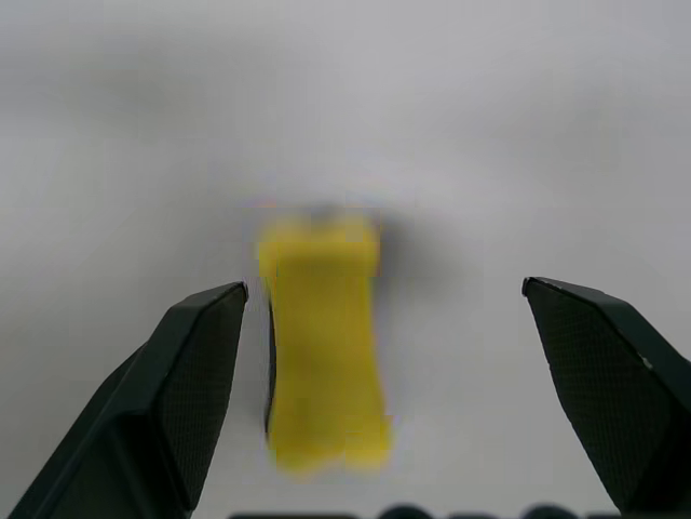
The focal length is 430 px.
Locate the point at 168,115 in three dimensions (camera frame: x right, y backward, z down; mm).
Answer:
(-57, -141, -48)

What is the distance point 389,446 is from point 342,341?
3.4 centimetres

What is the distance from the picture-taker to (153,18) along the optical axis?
5.30 inches

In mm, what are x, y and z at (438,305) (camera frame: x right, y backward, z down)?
(35, -150, 16)

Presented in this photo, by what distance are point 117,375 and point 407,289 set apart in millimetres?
101

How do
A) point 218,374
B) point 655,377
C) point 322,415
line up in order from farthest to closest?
point 322,415
point 218,374
point 655,377

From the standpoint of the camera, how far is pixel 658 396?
6.1 centimetres

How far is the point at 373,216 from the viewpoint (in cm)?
14.8

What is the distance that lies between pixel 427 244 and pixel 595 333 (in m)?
0.08

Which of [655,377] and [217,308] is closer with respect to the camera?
[655,377]

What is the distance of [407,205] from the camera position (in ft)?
0.49

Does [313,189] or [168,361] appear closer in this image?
[168,361]

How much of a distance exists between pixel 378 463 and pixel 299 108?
117 millimetres

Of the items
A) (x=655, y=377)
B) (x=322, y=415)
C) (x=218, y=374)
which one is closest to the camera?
(x=655, y=377)

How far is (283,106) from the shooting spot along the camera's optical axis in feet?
0.48

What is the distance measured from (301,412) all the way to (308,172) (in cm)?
7.8

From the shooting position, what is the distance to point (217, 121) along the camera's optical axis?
14.3 centimetres

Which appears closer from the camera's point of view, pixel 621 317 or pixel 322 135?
pixel 621 317

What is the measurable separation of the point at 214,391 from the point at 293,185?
0.272 feet

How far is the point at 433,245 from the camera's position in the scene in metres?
0.15

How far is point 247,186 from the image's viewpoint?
5.62 inches

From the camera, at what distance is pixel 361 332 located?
0.424 ft

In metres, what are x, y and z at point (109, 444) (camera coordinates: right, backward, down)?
(-0.031, -0.056, 0.025)
